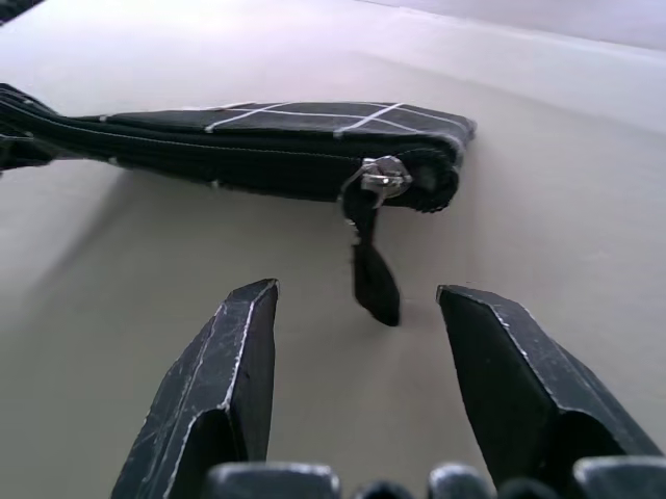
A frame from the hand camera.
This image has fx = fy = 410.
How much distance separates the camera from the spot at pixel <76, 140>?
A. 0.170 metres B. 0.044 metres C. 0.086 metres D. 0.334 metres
A
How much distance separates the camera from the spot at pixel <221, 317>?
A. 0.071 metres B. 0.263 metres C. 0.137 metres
A
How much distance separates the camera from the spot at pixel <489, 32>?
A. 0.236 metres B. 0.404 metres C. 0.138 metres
A
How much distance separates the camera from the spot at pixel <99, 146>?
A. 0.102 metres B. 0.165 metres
B
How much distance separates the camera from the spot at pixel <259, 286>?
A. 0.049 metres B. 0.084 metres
B
